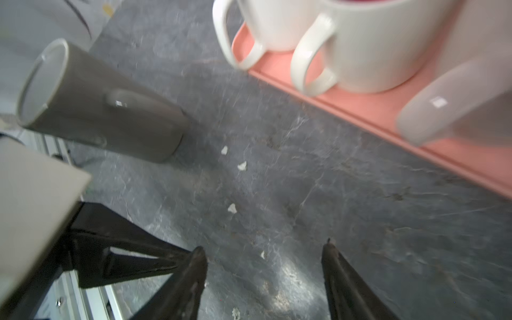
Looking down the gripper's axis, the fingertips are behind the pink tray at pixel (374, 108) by 8.9 cm.
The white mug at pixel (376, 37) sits 12.8 cm from the gripper's fingertips.
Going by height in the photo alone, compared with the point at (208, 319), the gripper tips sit higher.
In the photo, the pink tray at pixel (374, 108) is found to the right of the gripper.
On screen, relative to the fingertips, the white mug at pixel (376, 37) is higher.
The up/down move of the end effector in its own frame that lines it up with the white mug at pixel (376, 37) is 9.6 cm up.
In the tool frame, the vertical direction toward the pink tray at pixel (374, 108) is up.
